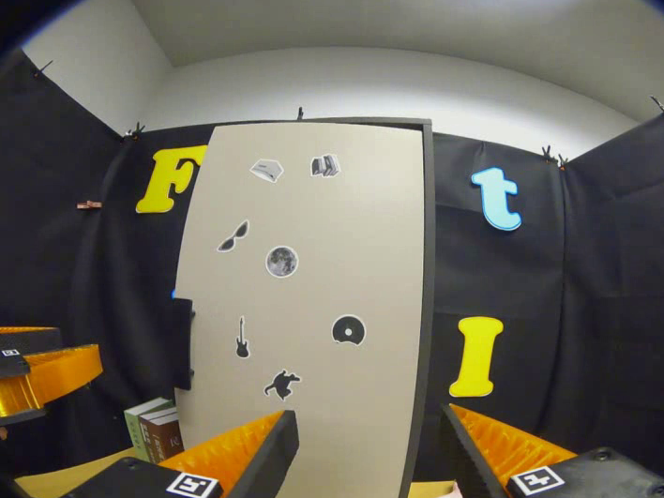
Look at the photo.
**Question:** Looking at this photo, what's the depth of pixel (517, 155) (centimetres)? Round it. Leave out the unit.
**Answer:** 95

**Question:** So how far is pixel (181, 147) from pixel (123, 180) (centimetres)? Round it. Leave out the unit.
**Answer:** 28

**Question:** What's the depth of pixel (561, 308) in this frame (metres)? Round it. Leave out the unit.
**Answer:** 0.76

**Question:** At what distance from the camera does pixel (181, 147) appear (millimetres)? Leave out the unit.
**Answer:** 996

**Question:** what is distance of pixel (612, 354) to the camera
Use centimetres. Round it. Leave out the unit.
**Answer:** 51

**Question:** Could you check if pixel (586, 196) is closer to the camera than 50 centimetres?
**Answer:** no

